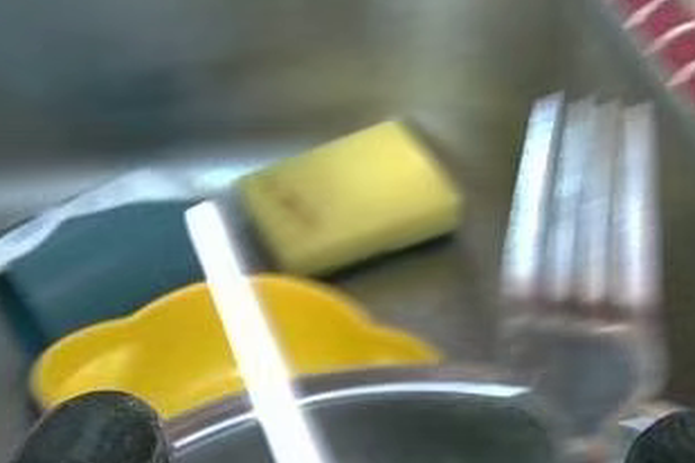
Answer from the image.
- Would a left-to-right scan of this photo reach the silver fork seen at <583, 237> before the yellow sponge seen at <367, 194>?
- No.
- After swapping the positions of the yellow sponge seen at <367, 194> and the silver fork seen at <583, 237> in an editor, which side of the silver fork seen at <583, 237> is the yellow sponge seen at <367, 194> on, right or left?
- Right.
